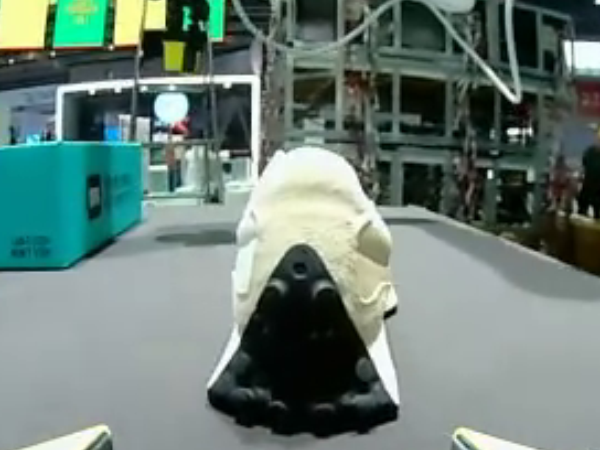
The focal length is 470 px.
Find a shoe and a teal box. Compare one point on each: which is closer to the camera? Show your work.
Shoe: at (307, 360), depth ≈ 19.2 cm
Teal box: at (3, 206), depth ≈ 43.8 cm
Compare the depths: 19.2 < 43.8
Closer to the camera: shoe
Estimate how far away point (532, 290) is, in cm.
43.4
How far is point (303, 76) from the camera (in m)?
2.393
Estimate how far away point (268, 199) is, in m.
0.201
